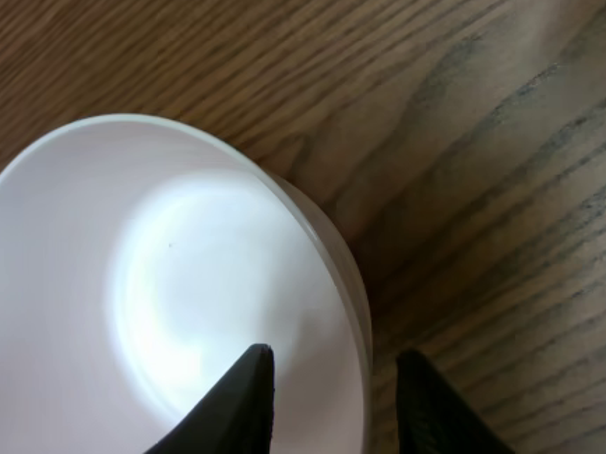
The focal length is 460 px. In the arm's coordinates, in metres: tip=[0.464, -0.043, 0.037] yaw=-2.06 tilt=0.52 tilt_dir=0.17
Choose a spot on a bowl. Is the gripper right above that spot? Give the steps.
Bowl: pixel (155, 259)
Going straight down, the gripper lands at: (382, 311)
Offset right in the image ~ -0.074 m
Offset up in the image ~ 0.013 m
Image right, in the arm's axes = (cos(yaw), sin(yaw)) = (cos(-2.06), sin(-2.06)) = (-0.470, -0.883)
Image up, in the arm's axes = (-sin(yaw), cos(yaw)) = (0.883, -0.470)
Move = offset right * image right + offset up * image up = -0.074 * (-0.470, -0.883) + 0.013 * (0.883, -0.470) = (0.046, 0.059) m
Goal = tip + move = (0.464, -0.043) + (0.046, 0.059) = (0.510, 0.016) m
Distance to move = sqrt(0.046**2 + 0.059**2) = 0.075 m
Lined up (within 0.02 m)? 0.075 >= 0.02, so no
